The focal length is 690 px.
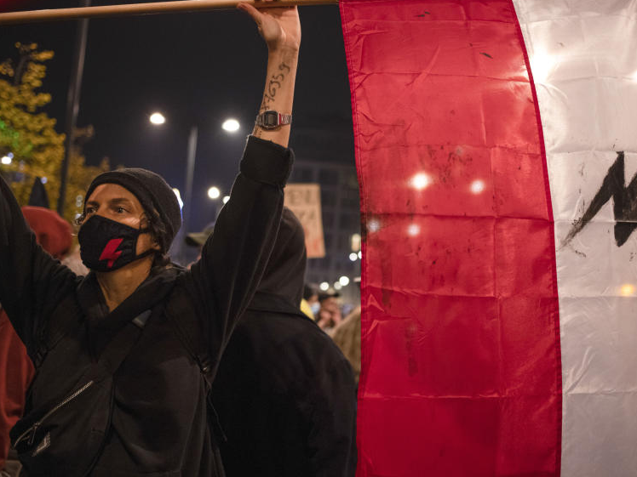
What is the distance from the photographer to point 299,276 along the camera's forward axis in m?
3.05

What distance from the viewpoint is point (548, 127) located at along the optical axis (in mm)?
2803

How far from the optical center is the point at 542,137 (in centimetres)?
279

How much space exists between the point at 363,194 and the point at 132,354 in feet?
3.34

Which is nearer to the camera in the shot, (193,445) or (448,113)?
(193,445)

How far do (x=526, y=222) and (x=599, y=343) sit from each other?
544 millimetres

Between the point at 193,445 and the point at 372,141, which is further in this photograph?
the point at 372,141

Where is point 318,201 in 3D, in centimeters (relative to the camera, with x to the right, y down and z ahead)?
(1, -60, 1138)

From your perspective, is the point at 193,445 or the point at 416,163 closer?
the point at 193,445

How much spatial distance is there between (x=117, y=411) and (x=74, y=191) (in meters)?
29.8

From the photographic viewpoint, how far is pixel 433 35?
9.45ft

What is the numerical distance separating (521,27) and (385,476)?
193 centimetres

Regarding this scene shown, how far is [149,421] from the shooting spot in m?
2.14

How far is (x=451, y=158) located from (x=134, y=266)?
1.27 m

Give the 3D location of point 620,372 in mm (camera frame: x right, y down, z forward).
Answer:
(1156, 515, 2633)

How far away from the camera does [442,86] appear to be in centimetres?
278

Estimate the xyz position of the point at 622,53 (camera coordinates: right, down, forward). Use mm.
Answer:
(1280, -779, 2889)

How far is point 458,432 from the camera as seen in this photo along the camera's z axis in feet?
8.24

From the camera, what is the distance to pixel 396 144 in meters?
2.71

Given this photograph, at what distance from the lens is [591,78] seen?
2.84m

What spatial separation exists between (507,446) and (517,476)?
11cm
